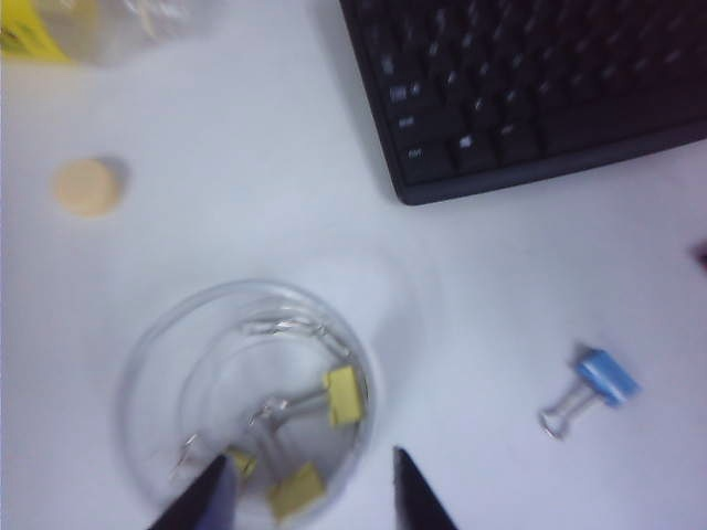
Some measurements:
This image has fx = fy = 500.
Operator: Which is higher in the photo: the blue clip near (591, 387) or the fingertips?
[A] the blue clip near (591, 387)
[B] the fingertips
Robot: A
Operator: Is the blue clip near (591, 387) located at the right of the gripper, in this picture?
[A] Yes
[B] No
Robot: A
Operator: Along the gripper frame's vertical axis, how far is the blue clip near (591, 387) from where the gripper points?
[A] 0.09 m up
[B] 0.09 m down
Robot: B
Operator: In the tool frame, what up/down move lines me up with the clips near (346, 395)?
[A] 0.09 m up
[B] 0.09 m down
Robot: B
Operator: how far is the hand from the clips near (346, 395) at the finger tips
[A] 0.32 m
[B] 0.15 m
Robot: B
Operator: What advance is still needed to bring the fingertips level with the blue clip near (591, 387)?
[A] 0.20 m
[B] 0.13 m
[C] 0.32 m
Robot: B
